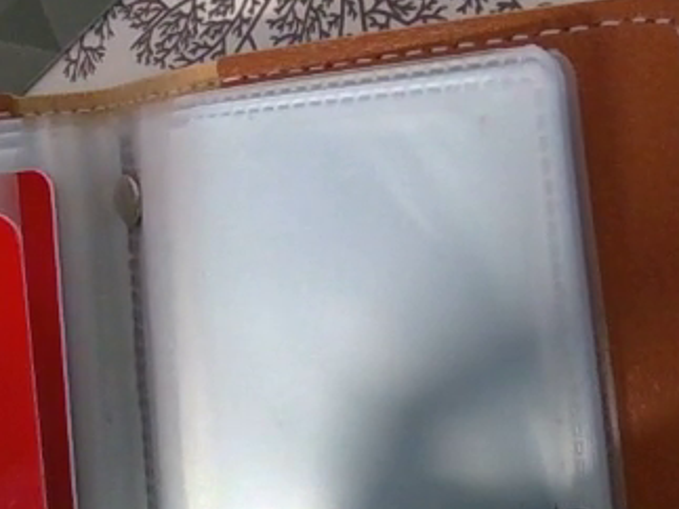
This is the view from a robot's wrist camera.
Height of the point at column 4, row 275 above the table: 17 millimeters
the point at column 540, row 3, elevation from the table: 0 millimeters
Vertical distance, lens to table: 95 millimeters
